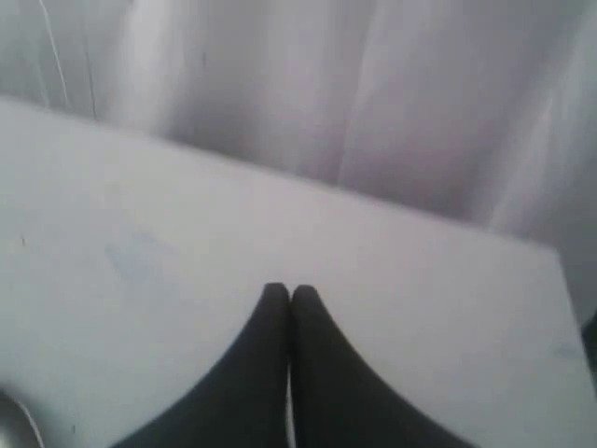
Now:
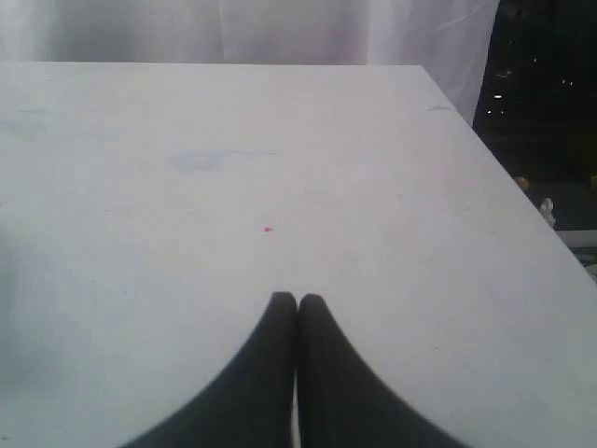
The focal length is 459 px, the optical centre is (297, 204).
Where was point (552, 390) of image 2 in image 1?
out of view
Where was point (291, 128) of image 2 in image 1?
[418, 355]
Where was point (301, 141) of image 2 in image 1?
[427, 385]
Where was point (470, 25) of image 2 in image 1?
out of view
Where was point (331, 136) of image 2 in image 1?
[461, 387]
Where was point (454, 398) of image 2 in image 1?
out of view
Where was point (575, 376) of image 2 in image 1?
out of view
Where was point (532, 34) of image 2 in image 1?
out of view
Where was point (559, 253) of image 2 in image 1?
out of view
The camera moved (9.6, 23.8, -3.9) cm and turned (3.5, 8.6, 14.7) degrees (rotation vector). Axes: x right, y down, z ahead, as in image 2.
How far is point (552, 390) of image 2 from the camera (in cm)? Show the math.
In image 1: out of view, so can't triangulate
Depth ≈ 25.4 cm
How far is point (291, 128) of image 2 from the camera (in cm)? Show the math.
In image 1: (418, 355)
Lens distortion: small
Corrected for the turn = (418, 355) rotated by (-3.5, -8.6, -14.7) degrees = (386, 354)
Parallax in y = 354 - 128 = 226 px
Pixels from centre = 354 - 204 = 150 px
Depth = (focal length · move down - pixels from centre · move ahead) / parallax = (459 · 23.8 - 150 · (-3.9)) / 226 = (10924.2 - (-585)) / 226 = 11509.2 / 226 = 50.9 cm
